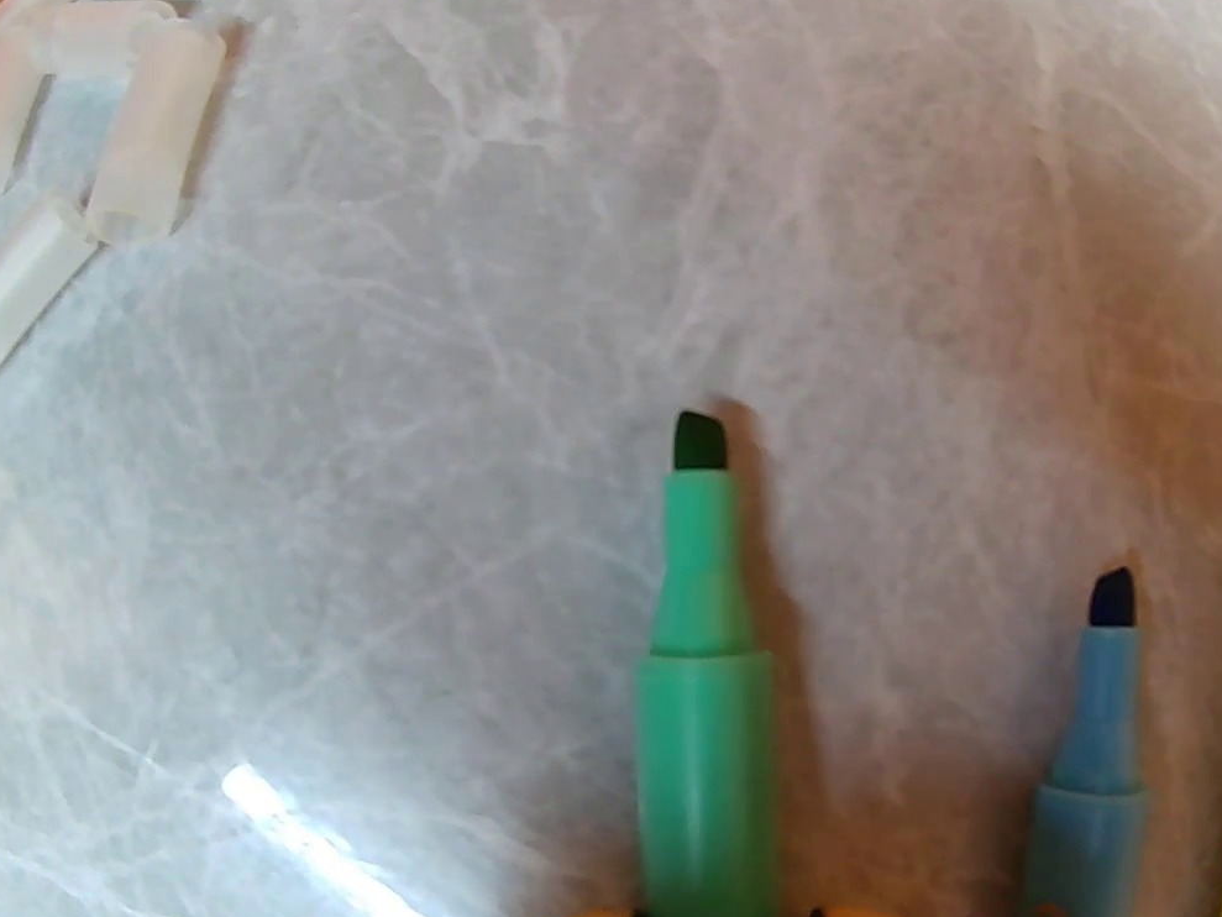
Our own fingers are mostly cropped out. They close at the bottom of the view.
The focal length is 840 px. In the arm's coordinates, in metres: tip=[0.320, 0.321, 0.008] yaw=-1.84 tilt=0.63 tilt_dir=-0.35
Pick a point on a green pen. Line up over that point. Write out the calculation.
Green pen: at (699, 716)
Going straight down, the gripper lands at: (724, 915)
Gap right in the picture: about -0.003 m
Gap up in the picture: about 0.026 m
Picture right, in the arm's axes = (cos(yaw), sin(yaw)) = (cos(-1.84), sin(-1.84)) = (-0.266, -0.964)
Picture up, in the arm's axes = (-sin(yaw), cos(yaw)) = (0.964, -0.266)
Move = gap right * picture right + gap up * picture up = -0.003 * (-0.266, -0.964) + 0.026 * (0.964, -0.266) = (0.026, -0.004) m
New position = tip + move = (0.320, 0.321) + (0.026, -0.004) = (0.346, 0.317) m
Distance to move = sqrt(0.026^2 + (-0.004)^2) = 0.026 m
Already lined up (within 0.02 m)? 0.026 >= 0.02, so no
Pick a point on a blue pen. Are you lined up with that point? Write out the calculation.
Blue pen: at (1095, 790)
Going straight down, the gripper lands at: (724, 915)
Gap right in the picture: about 0.043 m
Gap up in the picture: about 0.014 m
Picture right, in the arm's axes = (cos(yaw), sin(yaw)) = (cos(-1.84), sin(-1.84)) = (-0.266, -0.964)
Picture up, in the arm's axes = (-sin(yaw), cos(yaw)) = (0.964, -0.266)
Move = gap right * picture right + gap up * picture up = 0.043 * (-0.266, -0.964) + 0.014 * (0.964, -0.266) = (0.002, -0.045) m
New position = tip + move = (0.320, 0.321) + (0.002, -0.045) = (0.322, 0.276) m
Distance to move = sqrt(0.002^2 + (-0.045)^2) = 0.045 m
Lined up (within 0.02 m)? 0.045 >= 0.02, so no
